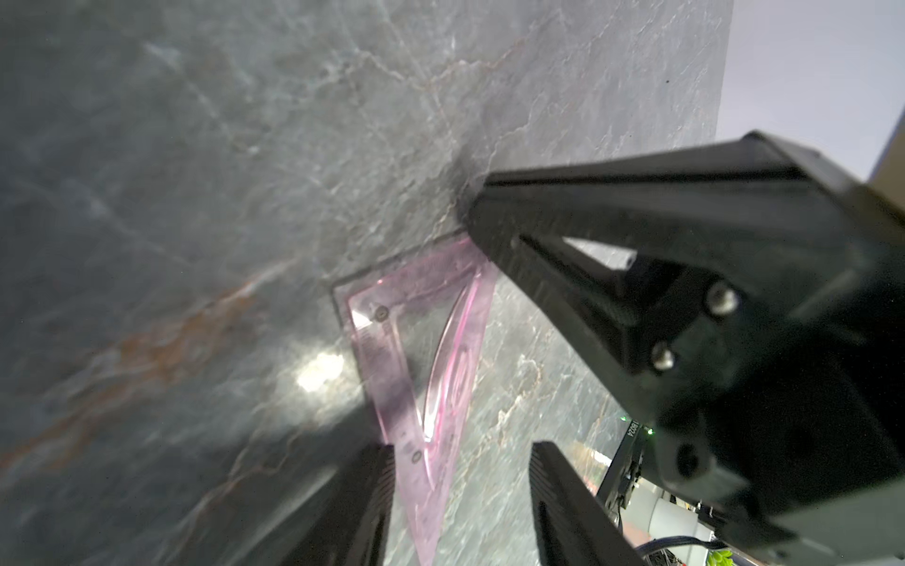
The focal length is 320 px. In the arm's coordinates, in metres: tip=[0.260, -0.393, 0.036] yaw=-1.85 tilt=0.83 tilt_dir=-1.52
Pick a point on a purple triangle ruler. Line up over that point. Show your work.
Purple triangle ruler: pixel (421, 343)
Spot straight below the gripper: (419, 431)
Gap right in the picture ~ 0.001 m
Gap up in the picture ~ 0.029 m
Picture right, in the arm's axes = (cos(yaw), sin(yaw)) = (cos(-1.85), sin(-1.85)) = (-0.276, -0.961)
Picture up, in the arm's axes = (-sin(yaw), cos(yaw)) = (0.961, -0.276)
Move = gap right * picture right + gap up * picture up = 0.001 * (-0.276, -0.961) + 0.029 * (0.961, -0.276) = (0.028, -0.009) m
New position = tip + move = (0.260, -0.393) + (0.028, -0.009) = (0.288, -0.402) m
Length of the move = sqrt(0.028**2 + (-0.009)**2) = 0.029 m
Lined up to begin with (within 0.02 m)? 0.029 >= 0.02, so no
